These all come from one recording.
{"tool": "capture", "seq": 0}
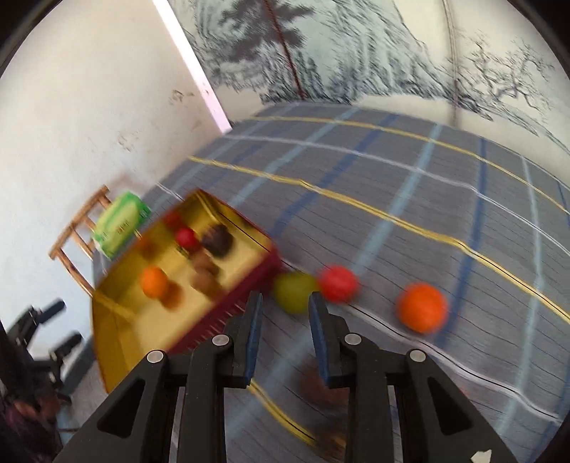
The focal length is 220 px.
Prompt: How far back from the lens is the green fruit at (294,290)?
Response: about 169 millimeters

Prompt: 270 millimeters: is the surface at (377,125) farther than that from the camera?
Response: yes

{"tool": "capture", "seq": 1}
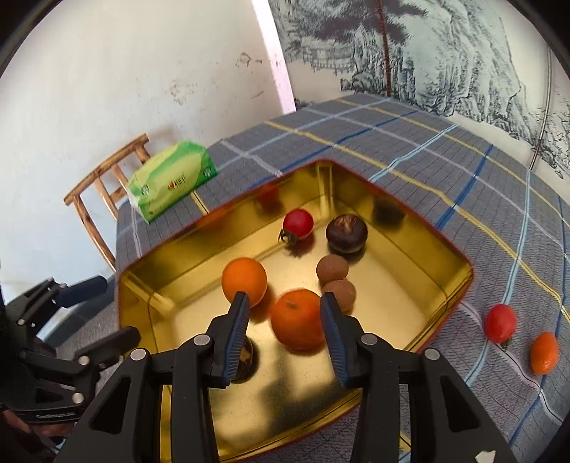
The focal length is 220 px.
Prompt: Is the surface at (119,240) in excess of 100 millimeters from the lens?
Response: yes

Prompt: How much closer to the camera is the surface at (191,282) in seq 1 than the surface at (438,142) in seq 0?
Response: 82 millimeters

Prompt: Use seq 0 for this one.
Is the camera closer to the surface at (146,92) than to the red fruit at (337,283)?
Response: no

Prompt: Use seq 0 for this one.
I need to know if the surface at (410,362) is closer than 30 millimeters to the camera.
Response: no

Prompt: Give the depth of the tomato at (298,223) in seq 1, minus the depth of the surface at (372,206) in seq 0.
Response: -46 millimeters

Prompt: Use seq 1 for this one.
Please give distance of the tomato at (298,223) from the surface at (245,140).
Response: about 286 millimeters

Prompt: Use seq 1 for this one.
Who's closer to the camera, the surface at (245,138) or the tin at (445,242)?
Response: the tin at (445,242)

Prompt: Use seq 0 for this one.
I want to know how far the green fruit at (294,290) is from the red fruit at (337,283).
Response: about 35 millimeters

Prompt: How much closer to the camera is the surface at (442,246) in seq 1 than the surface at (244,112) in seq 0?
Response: 726 millimeters

